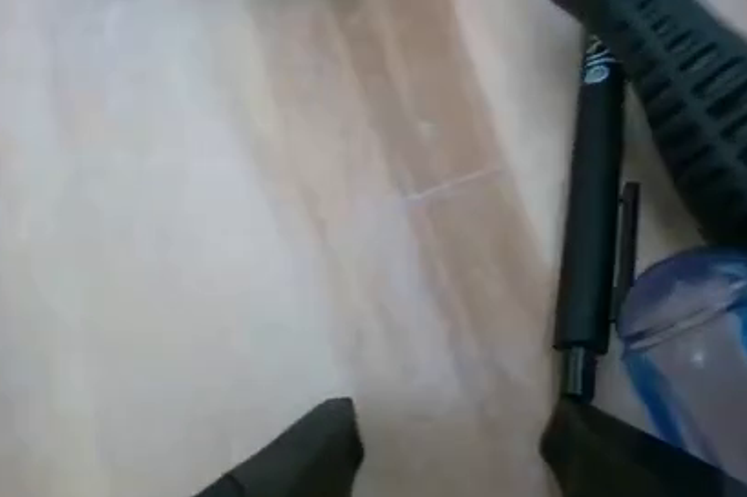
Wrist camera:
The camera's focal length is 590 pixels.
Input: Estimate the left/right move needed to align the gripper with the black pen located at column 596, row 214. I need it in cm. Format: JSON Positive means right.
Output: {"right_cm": 2.5}
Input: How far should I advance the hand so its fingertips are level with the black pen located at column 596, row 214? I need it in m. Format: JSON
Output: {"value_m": 0.012}
